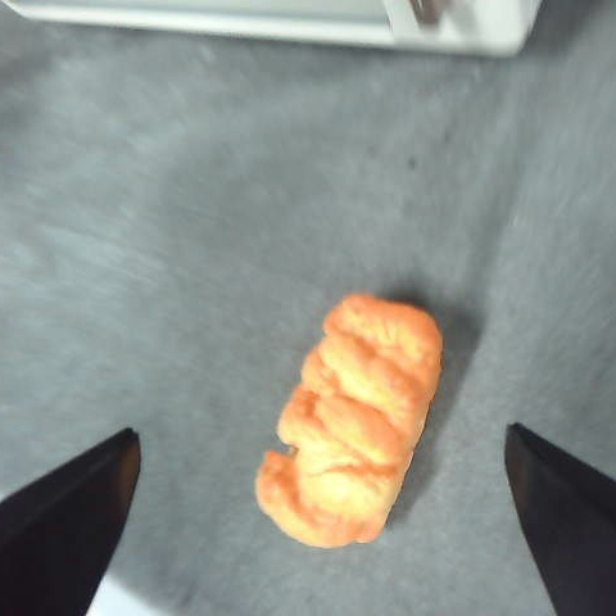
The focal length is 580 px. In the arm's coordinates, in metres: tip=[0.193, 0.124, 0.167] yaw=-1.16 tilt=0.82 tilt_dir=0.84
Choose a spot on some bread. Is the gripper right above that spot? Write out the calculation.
Bread: pixel (350, 424)
Going straight down, the gripper lands at: (459, 487)
Error right in the picture ≈ -0.033 m
Error up in the picture ≈ 0.022 m
Picture right, in the arm's axes = (cos(yaw), sin(yaw)) = (cos(-1.16), sin(-1.16)) = (0.399, -0.917)
Picture up, in the arm's axes = (-sin(yaw), cos(yaw)) = (0.917, 0.399)
Move = error right · picture right + error up · picture up = -0.033 · (0.399, -0.917) + 0.022 · (0.917, 0.399) = (0.007, 0.039) m
New position = tip + move = (0.193, 0.124) + (0.007, 0.039) = (0.200, 0.163) m
Distance to move = √(0.007² + 0.039²) = 0.040 m
Lined up (within 0.02 m)? 0.040 ≥ 0.02, so no
